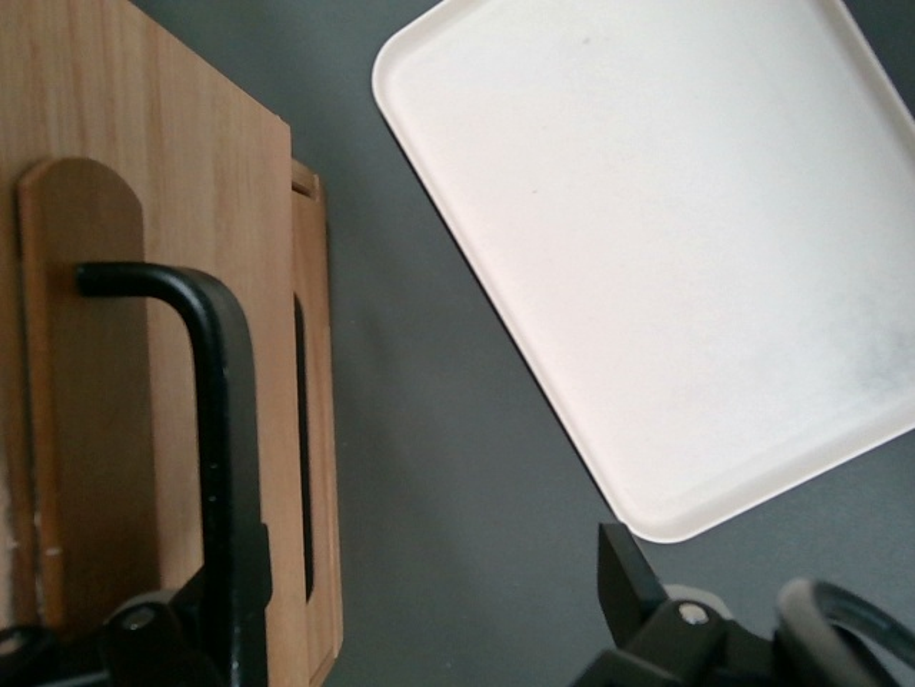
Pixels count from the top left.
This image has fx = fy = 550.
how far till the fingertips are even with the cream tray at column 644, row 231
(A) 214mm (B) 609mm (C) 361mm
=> A
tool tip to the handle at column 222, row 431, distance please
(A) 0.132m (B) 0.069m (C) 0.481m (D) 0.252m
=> B
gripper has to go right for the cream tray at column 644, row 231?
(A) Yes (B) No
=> A
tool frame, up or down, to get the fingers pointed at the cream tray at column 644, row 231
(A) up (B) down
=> A
